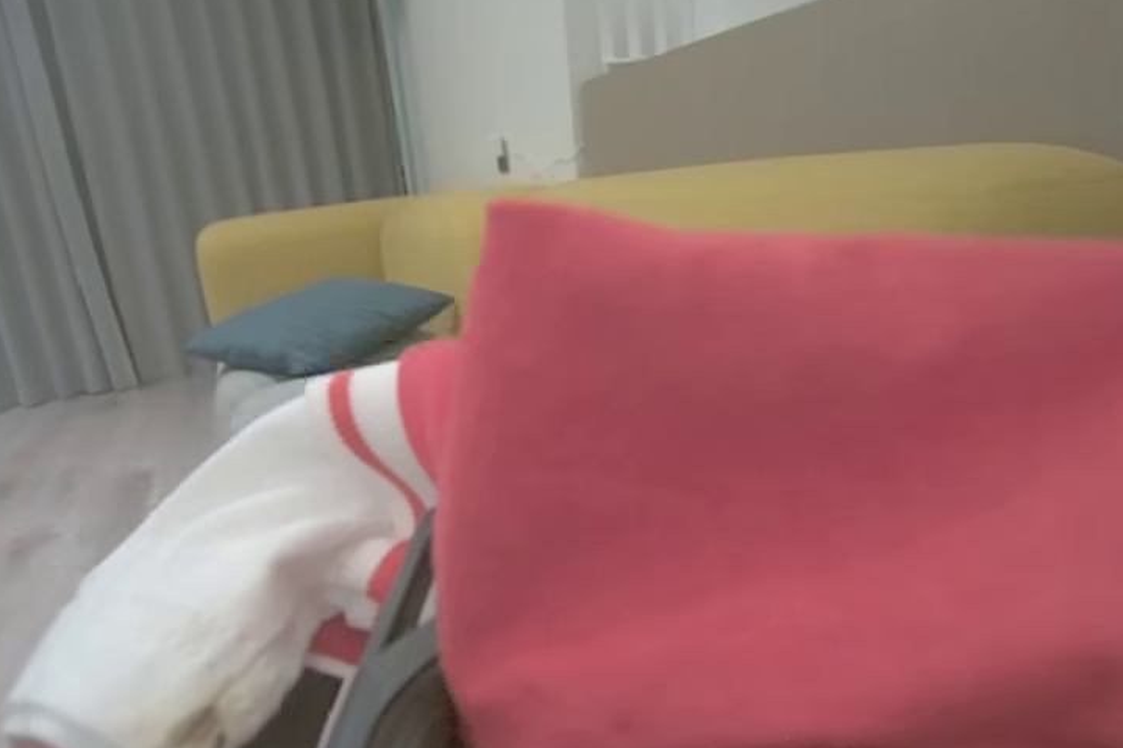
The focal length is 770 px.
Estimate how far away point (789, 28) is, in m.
1.119
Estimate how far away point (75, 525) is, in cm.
191.8
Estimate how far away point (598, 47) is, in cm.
177.4
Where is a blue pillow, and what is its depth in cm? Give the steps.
Pixel: (316, 331)
Edges: (221, 362), (432, 292)
Size in the image = sqrt((432 - 221)^2 + (362 - 292)^2) = 222 px
Physical size ≈ 51.2 cm
Distance = focal length * physical size / size in the image = 770 * 51.2 / 222 = 177.6 cm
